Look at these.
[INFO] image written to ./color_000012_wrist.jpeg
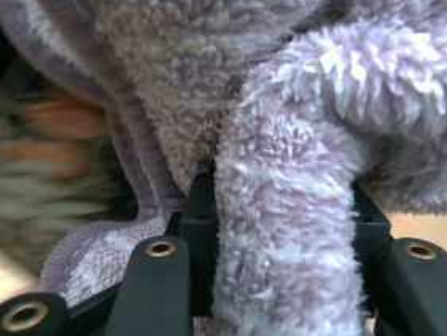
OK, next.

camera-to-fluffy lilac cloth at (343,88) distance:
6.6 cm.
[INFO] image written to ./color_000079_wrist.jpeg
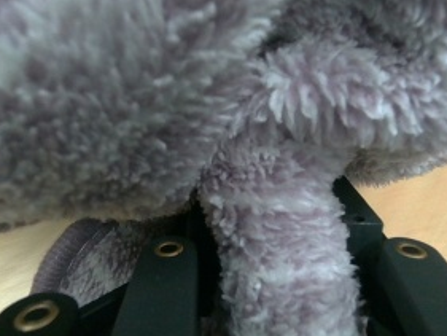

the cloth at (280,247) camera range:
6.6 cm.
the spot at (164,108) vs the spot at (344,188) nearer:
The spot at (164,108).
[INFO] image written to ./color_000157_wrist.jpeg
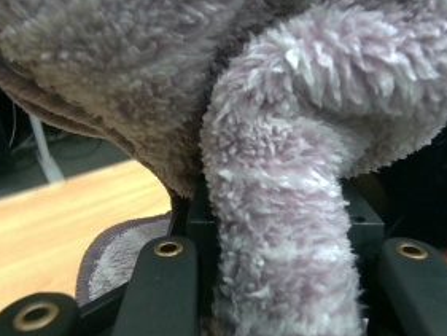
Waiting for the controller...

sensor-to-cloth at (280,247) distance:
6.5 cm.
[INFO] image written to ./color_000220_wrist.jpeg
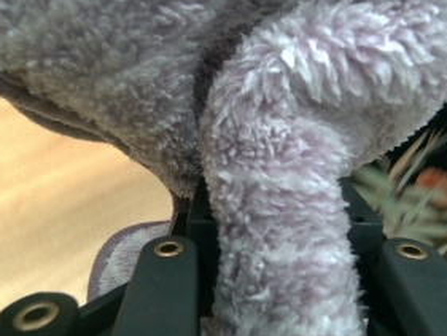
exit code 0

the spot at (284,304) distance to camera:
6.3 cm.
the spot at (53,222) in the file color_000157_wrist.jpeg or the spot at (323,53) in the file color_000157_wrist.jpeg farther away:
The spot at (53,222) in the file color_000157_wrist.jpeg.
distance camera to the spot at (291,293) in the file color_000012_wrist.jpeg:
6.5 cm.
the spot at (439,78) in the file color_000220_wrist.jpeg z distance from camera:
6.2 cm.
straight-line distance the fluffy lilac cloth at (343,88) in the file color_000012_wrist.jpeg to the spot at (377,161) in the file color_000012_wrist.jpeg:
2.2 cm.
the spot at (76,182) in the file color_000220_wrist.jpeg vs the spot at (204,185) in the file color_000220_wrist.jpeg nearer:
The spot at (204,185) in the file color_000220_wrist.jpeg.
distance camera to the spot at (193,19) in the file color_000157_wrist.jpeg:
7.1 cm.
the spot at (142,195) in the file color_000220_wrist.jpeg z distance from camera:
20.1 cm.
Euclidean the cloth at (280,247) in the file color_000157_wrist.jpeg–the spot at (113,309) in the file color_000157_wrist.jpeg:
3.5 cm.
